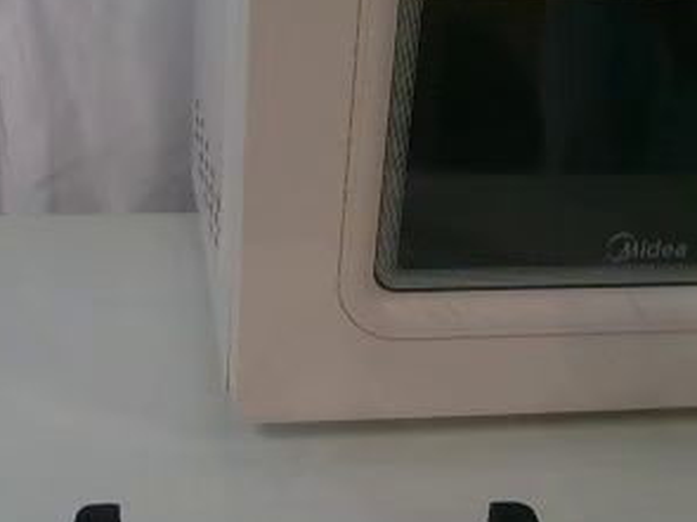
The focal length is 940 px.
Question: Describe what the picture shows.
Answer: The lower left part of a pink Midea appliance with a dark glass window sits on a white surface, with a pale curtain behind it and two black gripper tips at the bottom edge.

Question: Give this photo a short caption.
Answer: Pink Midea microwave on a white surface

Question: What is the distance between point (41, 109) and the door near (669, 131), measured point to point? No need to be exact. Say it as you would aloud.
Answer: four hundred thirty-six millimetres

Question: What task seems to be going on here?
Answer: Possibly approaching a closed microwave

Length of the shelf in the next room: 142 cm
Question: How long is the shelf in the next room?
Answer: 142 cm

